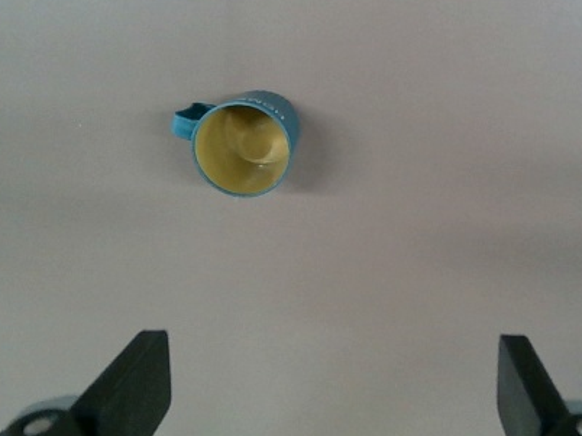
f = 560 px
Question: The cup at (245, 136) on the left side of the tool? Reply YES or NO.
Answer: YES

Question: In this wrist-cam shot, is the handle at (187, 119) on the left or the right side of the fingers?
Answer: left

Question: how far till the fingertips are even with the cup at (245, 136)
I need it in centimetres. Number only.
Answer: 39.9

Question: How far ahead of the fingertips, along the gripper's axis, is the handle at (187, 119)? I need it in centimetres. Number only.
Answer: 32.0

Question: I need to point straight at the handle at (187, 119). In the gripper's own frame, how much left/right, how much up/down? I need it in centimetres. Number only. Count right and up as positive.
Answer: [-14.6, 4.3]

